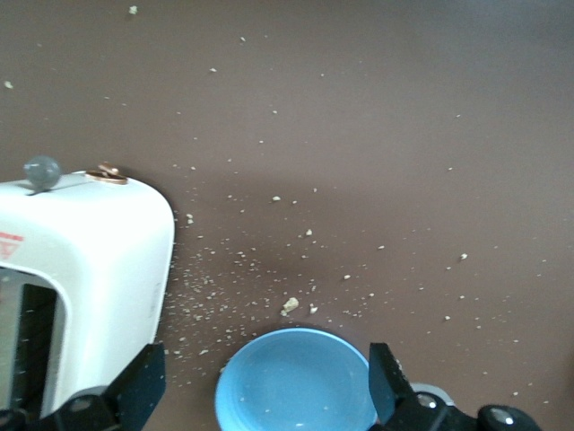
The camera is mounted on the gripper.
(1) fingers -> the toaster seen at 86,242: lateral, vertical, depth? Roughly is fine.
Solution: 13cm to the left, then 4cm up, then 8cm forward.
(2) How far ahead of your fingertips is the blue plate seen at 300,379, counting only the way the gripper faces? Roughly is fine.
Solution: About 25cm.
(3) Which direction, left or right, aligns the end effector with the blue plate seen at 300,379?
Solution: Right.
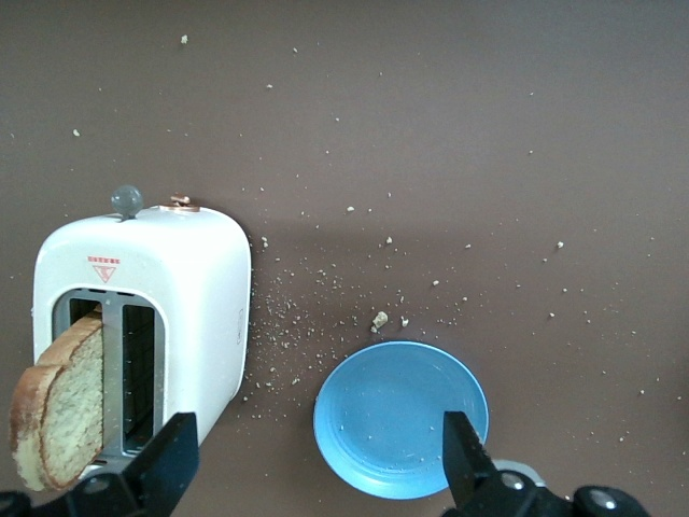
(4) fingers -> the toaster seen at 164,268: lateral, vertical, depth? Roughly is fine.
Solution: 12cm to the left, then 5cm up, then 14cm forward.
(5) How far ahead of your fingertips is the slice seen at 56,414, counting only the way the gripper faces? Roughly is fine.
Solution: About 10cm.
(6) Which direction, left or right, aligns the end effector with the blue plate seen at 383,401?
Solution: Right.
